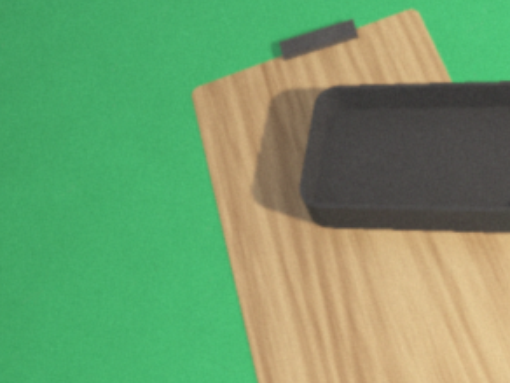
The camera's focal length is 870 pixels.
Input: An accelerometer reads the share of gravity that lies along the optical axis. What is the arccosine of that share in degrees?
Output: 35
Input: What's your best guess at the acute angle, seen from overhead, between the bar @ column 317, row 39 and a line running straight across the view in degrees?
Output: 9
